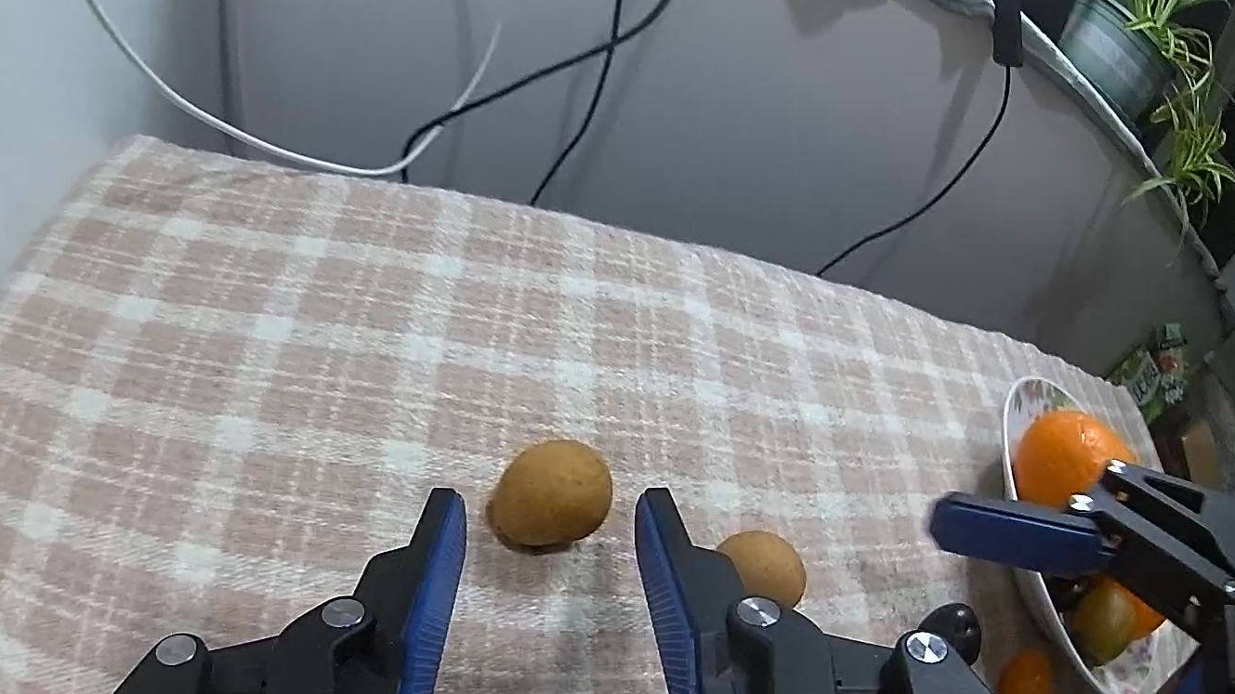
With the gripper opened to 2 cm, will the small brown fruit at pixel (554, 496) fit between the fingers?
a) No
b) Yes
a) No

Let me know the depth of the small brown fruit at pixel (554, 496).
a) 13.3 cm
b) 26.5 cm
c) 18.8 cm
a) 13.3 cm

